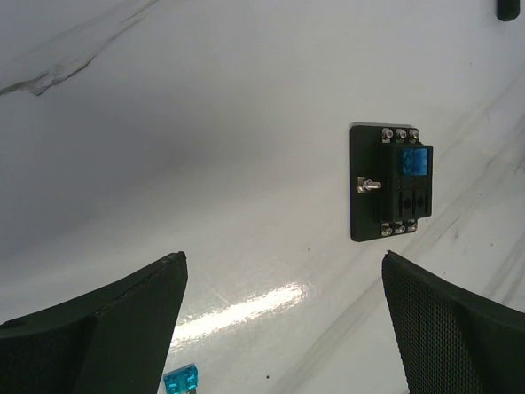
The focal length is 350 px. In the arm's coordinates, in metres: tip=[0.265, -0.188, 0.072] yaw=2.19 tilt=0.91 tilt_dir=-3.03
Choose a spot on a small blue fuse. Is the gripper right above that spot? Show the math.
Small blue fuse: at (182, 381)
Spot straight below the gripper: (214, 234)
Gap right in the picture ≈ -0.024 m
Gap up in the picture ≈ -0.084 m
Picture right, in the arm's axes = (cos(yaw), sin(yaw)) = (cos(2.19), sin(2.19)) = (-0.580, 0.814)
Picture up, in the arm's axes = (-sin(yaw), cos(yaw)) = (-0.814, -0.580)
Move = gap right × picture right + gap up × picture up = -0.024 × (-0.580, 0.814) + (-0.084) × (-0.814, -0.580) = (0.082, 0.029) m
Target = tip + move = (0.265, -0.188) + (0.082, 0.029) = (0.347, -0.159) m
Distance to move = √(0.082² + 0.029²) = 0.087 m
Lined up (within 0.02 m)? 0.087 ≥ 0.02, so no
